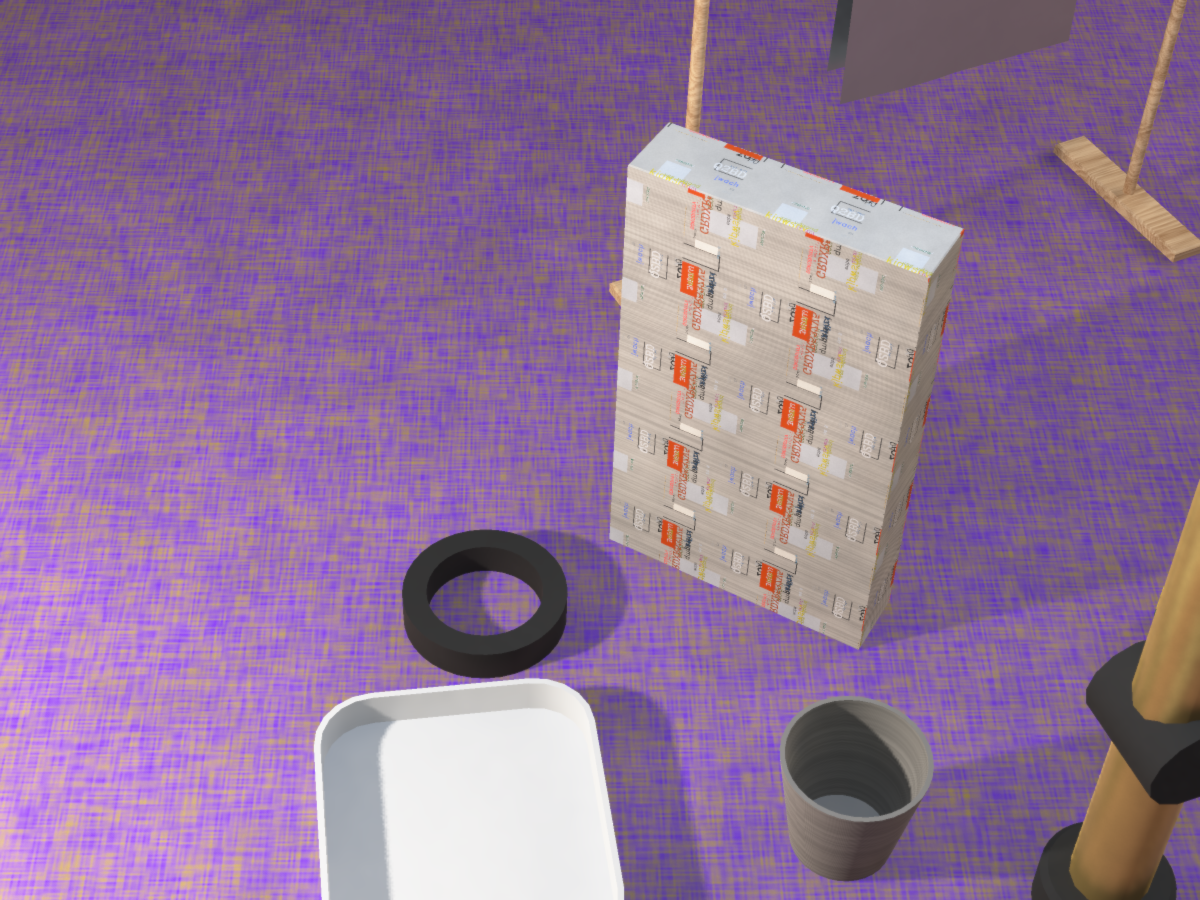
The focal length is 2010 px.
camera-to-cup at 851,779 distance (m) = 1.22
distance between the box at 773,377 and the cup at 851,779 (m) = 0.25
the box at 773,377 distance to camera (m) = 1.20
